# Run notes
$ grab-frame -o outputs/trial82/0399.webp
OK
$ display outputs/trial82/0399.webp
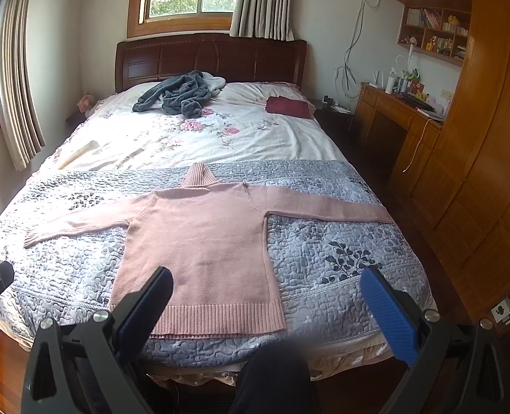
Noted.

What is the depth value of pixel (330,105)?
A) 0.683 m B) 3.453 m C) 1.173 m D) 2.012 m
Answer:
D)
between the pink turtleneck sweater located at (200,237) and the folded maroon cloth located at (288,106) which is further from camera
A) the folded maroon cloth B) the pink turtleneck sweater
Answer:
A)
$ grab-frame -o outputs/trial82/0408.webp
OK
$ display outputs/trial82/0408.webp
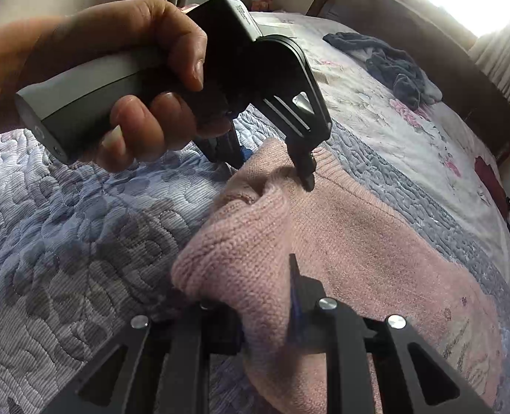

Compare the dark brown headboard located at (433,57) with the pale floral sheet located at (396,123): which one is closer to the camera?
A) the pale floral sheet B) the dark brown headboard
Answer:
A)
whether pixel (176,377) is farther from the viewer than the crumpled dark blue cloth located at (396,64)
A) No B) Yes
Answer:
A)
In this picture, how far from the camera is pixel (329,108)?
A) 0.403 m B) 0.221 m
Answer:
A)
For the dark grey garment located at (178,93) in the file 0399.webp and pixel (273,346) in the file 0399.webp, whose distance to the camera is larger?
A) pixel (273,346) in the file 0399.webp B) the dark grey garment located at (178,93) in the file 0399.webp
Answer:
B)
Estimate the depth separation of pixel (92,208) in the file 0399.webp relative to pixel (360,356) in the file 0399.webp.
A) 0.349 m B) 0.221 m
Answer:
B)
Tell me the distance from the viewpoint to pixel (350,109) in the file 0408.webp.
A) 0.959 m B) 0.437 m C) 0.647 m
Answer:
B)
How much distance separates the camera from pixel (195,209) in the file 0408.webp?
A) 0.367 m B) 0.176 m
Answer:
B)
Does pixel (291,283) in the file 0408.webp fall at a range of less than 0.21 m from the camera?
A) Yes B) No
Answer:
A)
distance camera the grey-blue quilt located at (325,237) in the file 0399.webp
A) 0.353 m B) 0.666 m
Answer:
B)
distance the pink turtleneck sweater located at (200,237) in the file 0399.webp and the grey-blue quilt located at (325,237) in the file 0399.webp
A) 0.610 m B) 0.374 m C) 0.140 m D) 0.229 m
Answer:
B)
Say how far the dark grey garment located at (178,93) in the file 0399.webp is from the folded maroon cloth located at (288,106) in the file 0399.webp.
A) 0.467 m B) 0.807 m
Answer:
B)
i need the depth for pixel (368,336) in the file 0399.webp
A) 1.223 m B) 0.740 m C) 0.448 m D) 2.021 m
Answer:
C)
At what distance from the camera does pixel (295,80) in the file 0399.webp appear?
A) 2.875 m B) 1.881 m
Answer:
B)
